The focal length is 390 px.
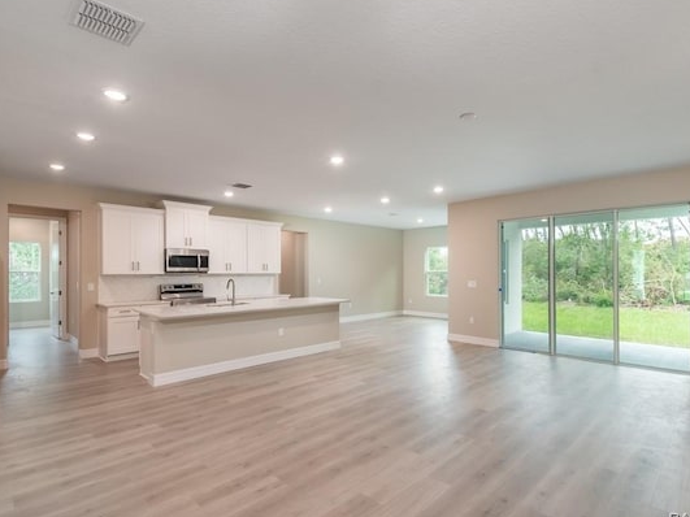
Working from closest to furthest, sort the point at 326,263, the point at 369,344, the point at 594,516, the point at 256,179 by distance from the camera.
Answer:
the point at 594,516
the point at 256,179
the point at 369,344
the point at 326,263

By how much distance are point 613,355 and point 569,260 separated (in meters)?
1.48

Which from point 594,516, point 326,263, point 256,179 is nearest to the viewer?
point 594,516

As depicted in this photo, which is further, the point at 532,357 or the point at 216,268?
the point at 216,268

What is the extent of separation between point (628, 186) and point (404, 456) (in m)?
4.97

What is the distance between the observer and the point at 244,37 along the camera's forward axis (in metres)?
2.19

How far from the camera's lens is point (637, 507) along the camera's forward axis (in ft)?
7.42

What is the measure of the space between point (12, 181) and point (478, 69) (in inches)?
249

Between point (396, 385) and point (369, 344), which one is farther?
point (369, 344)

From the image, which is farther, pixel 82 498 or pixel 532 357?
pixel 532 357

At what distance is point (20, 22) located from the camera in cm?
207

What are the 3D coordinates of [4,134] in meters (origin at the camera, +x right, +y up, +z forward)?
(-3.20, 1.17, 3.75)

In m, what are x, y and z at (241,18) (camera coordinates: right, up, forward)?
(-0.53, 1.24, 2.04)

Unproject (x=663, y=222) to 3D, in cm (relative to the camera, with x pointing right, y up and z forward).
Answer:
(433, 49, 532)

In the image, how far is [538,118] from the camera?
11.0ft

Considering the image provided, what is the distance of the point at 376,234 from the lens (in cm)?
1117

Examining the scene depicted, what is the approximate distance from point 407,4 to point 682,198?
5.09m

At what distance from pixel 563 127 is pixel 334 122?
6.80ft

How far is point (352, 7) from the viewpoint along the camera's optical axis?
194cm

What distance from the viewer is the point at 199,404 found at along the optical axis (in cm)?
396

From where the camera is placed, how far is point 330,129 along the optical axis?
11.8ft

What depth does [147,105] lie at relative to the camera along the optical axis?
10.2ft

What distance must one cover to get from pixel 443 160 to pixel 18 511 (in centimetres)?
458
